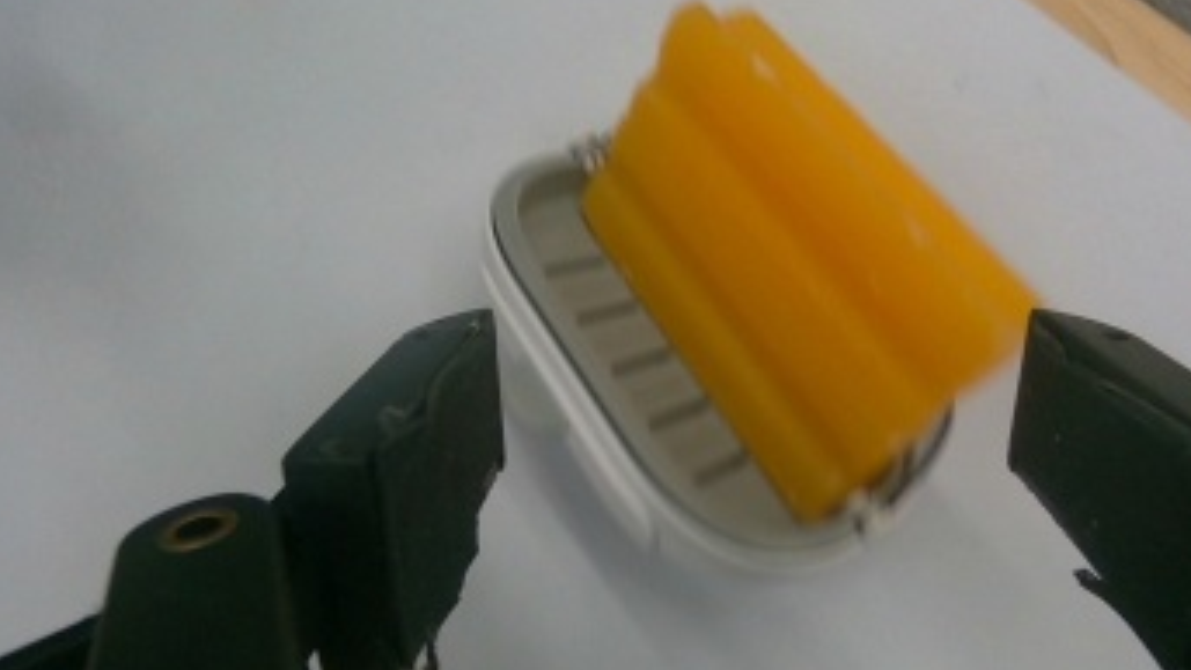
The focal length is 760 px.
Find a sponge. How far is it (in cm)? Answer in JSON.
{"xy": [835, 303], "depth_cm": 16.9}
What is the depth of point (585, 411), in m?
0.180
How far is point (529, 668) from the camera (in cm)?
19.5
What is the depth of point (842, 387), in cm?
16.7
